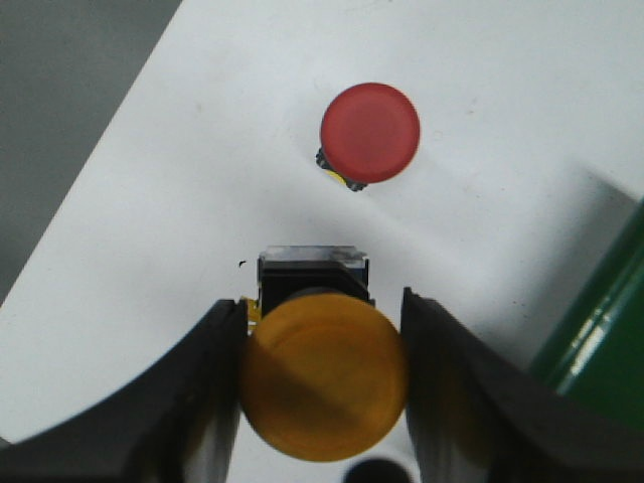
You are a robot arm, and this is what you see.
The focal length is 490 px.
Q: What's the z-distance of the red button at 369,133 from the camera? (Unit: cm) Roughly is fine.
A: 19
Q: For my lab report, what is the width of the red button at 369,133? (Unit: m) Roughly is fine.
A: 0.04
